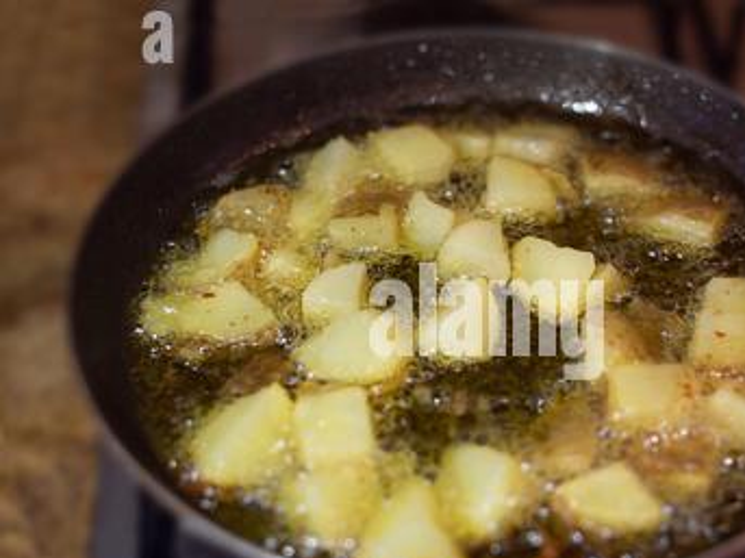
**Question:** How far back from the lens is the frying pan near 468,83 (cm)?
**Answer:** About 62.2 cm.

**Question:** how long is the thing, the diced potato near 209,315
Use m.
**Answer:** 0.042 m or so.

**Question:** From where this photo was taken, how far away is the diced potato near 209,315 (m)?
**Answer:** I'd estimate 0.544 m.

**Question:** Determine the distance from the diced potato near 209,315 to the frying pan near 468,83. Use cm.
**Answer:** Looks like 13.9 cm.

